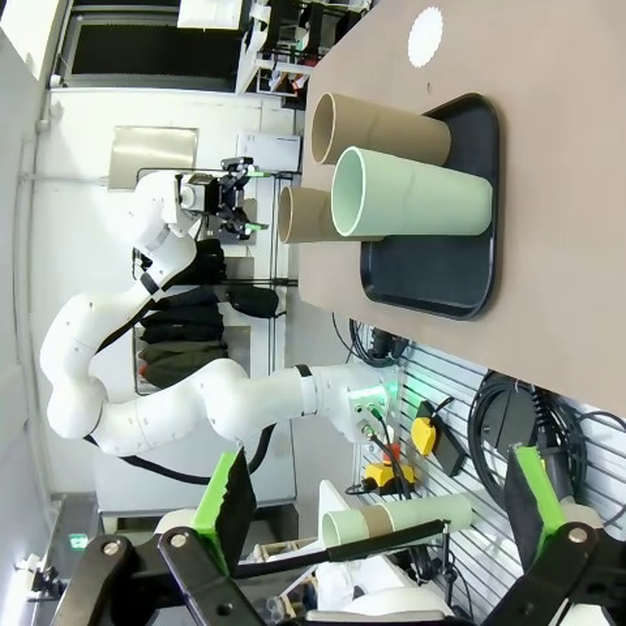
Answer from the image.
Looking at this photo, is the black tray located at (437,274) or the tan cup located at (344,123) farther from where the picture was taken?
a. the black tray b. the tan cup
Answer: a
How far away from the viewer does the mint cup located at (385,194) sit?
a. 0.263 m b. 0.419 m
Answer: b
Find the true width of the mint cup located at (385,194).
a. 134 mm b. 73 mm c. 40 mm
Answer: b
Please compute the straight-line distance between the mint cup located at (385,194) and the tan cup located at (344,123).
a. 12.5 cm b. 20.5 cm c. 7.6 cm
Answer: a
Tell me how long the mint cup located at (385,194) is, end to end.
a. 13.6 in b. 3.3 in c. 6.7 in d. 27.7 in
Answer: c
